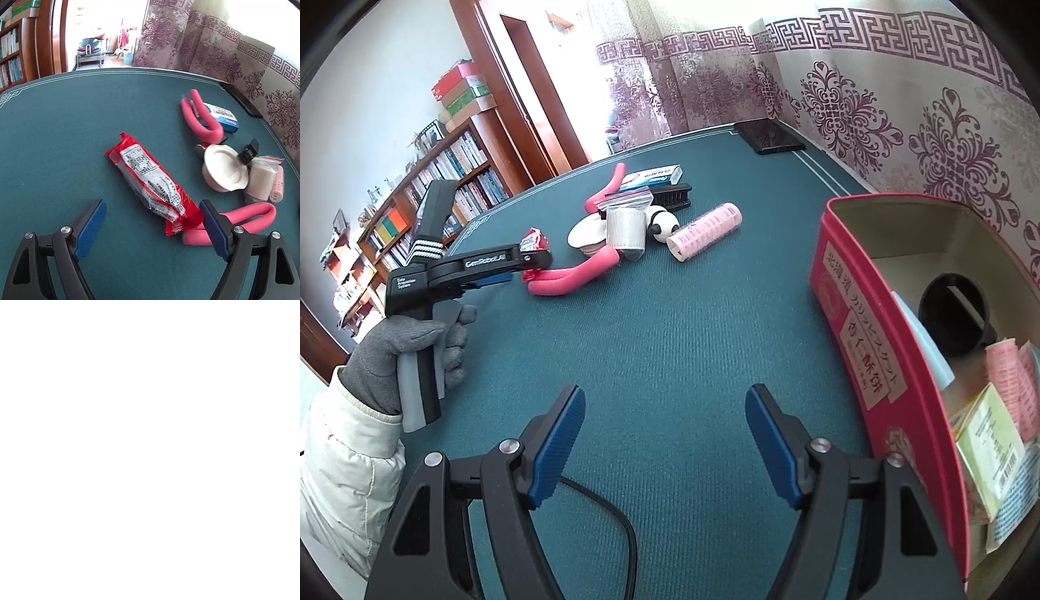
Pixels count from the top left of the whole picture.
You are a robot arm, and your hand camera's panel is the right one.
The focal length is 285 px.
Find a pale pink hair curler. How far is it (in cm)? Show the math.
Pixel: (705, 226)
Edge pixels: (696, 218), (713, 244)
Size in the image = sqrt((713 - 696)**2 + (244 - 218)**2) = 31 px
Real size ~ 2.6 cm
Depth = focal length * real size / size in the image = 285 * 2.6 / 31 = 23.9 cm
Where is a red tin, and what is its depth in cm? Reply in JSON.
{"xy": [855, 323], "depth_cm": 12.1}
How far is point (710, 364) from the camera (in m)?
0.178
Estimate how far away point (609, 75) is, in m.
0.411
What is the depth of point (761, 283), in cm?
20.5
